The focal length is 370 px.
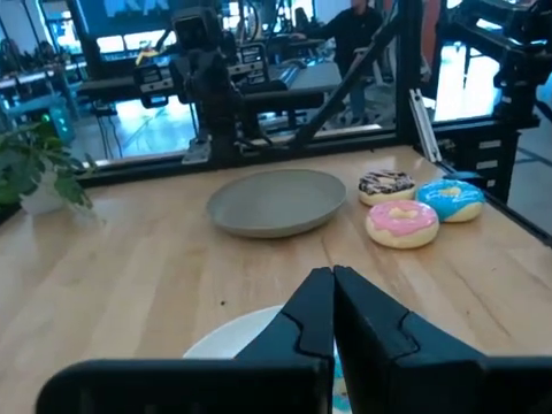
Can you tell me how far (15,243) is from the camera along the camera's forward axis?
0.558 m

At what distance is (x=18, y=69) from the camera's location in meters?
3.929

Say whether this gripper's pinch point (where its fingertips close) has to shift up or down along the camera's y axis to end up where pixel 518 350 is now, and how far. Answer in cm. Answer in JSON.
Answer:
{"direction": "down", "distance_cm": 8.9}

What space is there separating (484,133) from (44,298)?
0.808 meters

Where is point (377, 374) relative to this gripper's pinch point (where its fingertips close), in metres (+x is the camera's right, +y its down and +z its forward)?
(0.003, 0.010, -0.044)

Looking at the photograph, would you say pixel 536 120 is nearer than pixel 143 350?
No

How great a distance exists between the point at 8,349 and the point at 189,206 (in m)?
0.304

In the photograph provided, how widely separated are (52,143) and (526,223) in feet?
2.399

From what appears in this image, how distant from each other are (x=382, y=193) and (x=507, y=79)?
1.523 feet

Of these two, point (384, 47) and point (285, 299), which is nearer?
point (285, 299)

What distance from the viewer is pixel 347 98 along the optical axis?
2.888 ft

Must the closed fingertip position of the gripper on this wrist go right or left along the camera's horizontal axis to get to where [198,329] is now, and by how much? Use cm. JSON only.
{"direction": "left", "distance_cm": 8.6}

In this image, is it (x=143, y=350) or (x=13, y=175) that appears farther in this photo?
(x=13, y=175)

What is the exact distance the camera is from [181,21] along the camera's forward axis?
51.1cm

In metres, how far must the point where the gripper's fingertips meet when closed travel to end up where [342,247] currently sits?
0.335

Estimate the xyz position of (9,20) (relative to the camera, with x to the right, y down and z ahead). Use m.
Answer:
(-2.669, -1.877, 3.854)

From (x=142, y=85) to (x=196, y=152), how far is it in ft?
0.806

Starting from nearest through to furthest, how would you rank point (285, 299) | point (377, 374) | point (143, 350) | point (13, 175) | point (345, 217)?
point (377, 374), point (143, 350), point (285, 299), point (345, 217), point (13, 175)

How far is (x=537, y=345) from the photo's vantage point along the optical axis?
0.274 m

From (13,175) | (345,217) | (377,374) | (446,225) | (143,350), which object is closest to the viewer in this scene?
(377,374)

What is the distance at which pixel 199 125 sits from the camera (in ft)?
2.376

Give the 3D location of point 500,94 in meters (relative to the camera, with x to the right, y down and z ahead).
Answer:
(0.473, -0.236, 0.757)

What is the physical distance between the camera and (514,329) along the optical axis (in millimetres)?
291

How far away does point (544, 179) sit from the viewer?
2.187 m

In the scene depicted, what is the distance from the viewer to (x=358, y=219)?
493mm

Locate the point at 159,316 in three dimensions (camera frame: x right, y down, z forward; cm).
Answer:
(-11.4, 10.8, 36.8)

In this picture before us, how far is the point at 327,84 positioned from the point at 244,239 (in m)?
0.841
